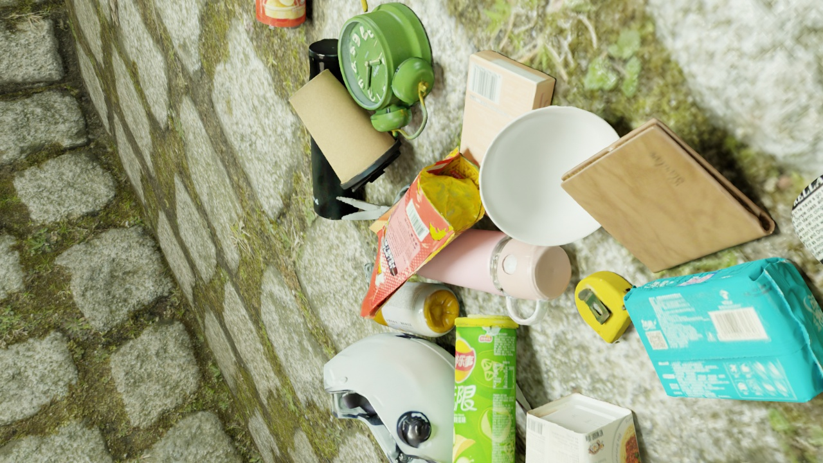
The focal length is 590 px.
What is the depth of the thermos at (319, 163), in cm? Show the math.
Edge pixels: (329, 38), (340, 219)
Actual span parallel to the image plane ≈ 25.1 cm
Span in pixels = √((340 − 329)² + (219 − 38)²) = 181 px
Distance = focal length × actual span / span in pixels = 590 × 25.1 / 181 = 81.8 cm
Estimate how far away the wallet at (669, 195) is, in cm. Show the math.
Edge pixels: (563, 177), (775, 225)
Actual span parallel to the image plane ≈ 15.9 cm
Span in pixels = √((775 − 563)² + (225 − 177)²) = 217 px
Distance = focal length × actual span / span in pixels = 590 × 15.9 / 217 = 43.2 cm
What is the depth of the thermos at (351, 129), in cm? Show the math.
Edge pixels: (308, 81), (381, 173)
Actual span parallel to the image plane ≈ 14.3 cm
Span in pixels = √((381 − 308)² + (173 − 81)²) = 117 px
Distance = focal length × actual span / span in pixels = 590 × 14.3 / 117 = 72.1 cm
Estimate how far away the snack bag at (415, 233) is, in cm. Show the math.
Edge pixels: (360, 311), (481, 200)
Actual span parallel to the image plane ≈ 17.8 cm
Span in pixels = √((481 − 360)² + (311 − 200)²) = 164 px
Distance = focal length × actual span / span in pixels = 590 × 17.8 / 164 = 64.0 cm
